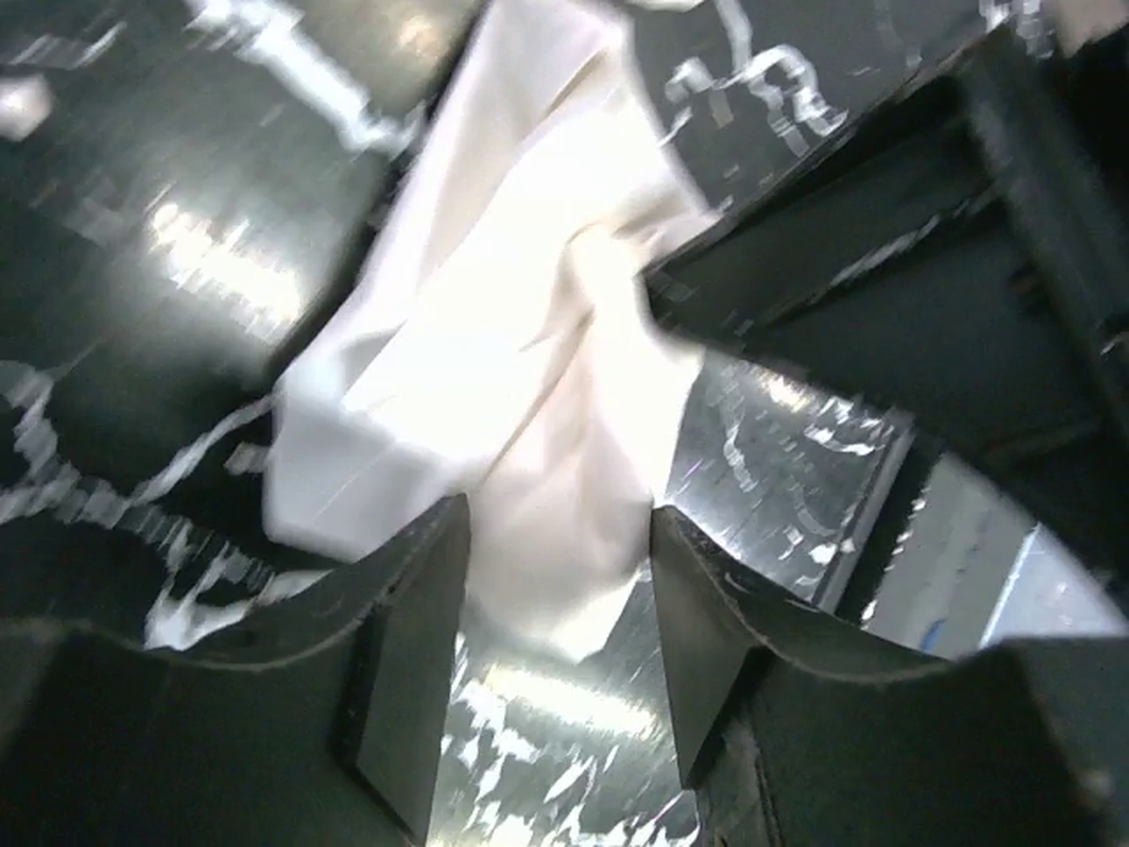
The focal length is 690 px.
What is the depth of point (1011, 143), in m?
0.100
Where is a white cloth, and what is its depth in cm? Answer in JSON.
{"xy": [496, 366], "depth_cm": 14.8}
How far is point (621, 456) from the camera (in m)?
0.154
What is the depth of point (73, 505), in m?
0.114
